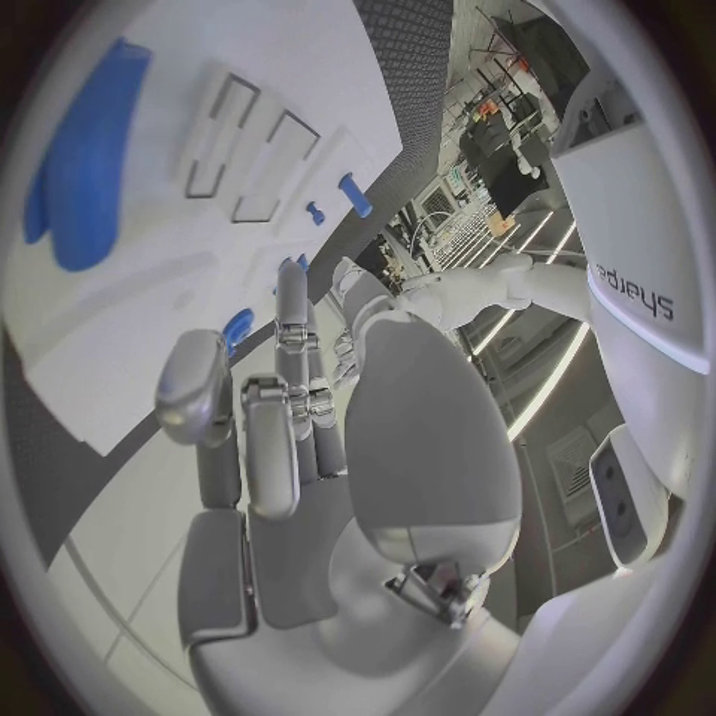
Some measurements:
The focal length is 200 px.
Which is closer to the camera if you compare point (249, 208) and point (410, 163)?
point (249, 208)
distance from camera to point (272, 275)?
26.4cm
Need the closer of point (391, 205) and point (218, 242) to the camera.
point (218, 242)
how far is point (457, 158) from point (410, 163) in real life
291.1cm
